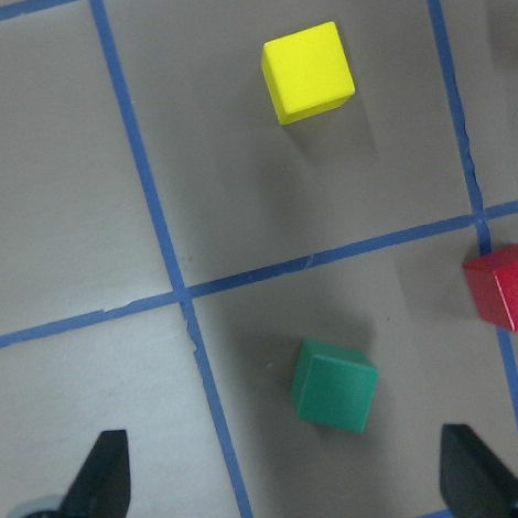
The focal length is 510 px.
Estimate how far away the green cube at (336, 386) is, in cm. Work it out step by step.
Actual size ≈ 5.9 cm
Opposite edges: (294, 376), (372, 395)
Apparent size = √((372 − 294)² + (395 − 376)²) = 80 px
Distance = focal length × actual size ÷ apparent size = 510 × 5.9 ÷ 80 = 37.6 cm
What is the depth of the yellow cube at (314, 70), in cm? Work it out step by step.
Actual size ≈ 5.6 cm
Opposite edges: (268, 86), (346, 60)
Apparent size = √((346 − 268)² + (86 − 60)²) = 82 px
Distance = focal length × actual size ÷ apparent size = 510 × 5.6 ÷ 82 = 34.8 cm
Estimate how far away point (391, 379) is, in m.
0.415
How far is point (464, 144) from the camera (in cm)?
39.7
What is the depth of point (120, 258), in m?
0.399
